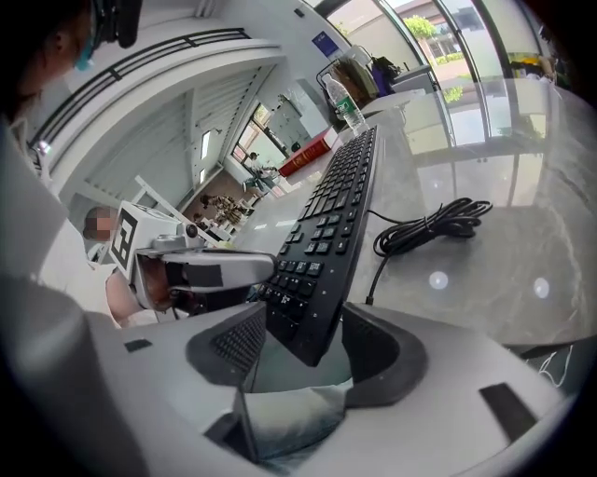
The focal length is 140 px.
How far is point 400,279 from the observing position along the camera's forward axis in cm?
8.9

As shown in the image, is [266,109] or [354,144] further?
[266,109]

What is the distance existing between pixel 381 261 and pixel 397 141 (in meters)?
0.253

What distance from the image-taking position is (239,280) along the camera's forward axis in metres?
0.107

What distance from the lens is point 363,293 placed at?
0.326 feet

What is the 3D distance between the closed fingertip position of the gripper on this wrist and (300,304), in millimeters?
11

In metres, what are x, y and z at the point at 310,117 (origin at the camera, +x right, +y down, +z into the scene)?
(0.233, -2.319, 2.291)

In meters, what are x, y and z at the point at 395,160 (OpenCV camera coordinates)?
(0.149, -0.114, 0.175)

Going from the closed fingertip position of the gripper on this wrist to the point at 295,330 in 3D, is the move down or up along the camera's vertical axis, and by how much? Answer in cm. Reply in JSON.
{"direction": "down", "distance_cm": 2.1}

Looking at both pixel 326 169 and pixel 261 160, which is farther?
pixel 261 160

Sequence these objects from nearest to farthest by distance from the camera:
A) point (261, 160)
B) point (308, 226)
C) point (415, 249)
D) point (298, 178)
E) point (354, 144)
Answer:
point (415, 249) < point (308, 226) < point (354, 144) < point (298, 178) < point (261, 160)

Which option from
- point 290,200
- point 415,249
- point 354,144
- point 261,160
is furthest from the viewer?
point 261,160

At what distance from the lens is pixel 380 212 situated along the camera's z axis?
0.138m

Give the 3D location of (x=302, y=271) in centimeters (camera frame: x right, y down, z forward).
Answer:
(0.4, 3.5, 13.3)

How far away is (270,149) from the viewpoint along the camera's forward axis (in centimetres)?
423.7

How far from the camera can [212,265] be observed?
0.102 metres

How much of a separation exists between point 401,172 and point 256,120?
5.005 meters

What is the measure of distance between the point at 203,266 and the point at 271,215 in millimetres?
332

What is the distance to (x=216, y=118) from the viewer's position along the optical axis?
268.1cm

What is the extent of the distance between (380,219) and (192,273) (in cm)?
18.1

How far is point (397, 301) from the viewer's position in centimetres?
8.1

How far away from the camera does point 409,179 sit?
13.9 cm

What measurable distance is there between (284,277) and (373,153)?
228 mm

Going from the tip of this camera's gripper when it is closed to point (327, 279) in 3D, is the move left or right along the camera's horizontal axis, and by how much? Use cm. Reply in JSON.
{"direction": "right", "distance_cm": 3.1}

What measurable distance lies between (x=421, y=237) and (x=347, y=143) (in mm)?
336

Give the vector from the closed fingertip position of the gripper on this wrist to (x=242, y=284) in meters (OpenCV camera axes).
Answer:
(-0.039, -0.013, 0.001)

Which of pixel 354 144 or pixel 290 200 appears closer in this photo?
pixel 354 144
